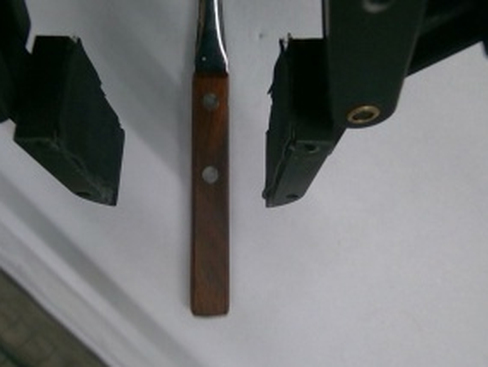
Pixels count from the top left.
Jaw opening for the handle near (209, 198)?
0.014 m
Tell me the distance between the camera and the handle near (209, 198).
0.145 m
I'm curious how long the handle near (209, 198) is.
0.095 m
